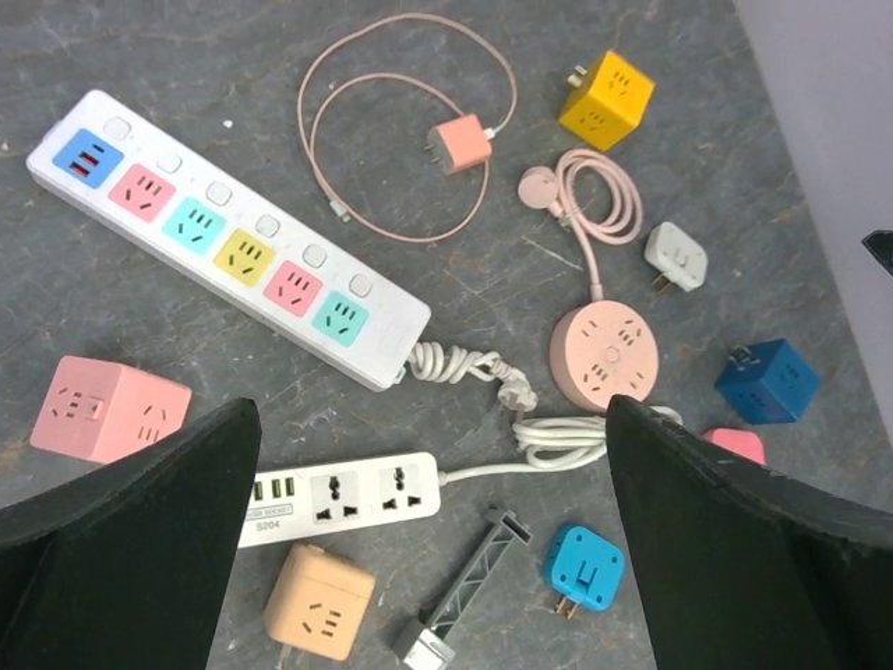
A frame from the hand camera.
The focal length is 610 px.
Q: If the camera had to dodge the white adapter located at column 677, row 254, which way should it dodge, left or right?
(A) left
(B) right
A: (A)
Q: Using top-left origin pixel coordinates, which of the blue cube plug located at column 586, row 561 or the white adapter has the maximum vertical coordinate?
(A) the white adapter
(B) the blue cube plug
A: (B)
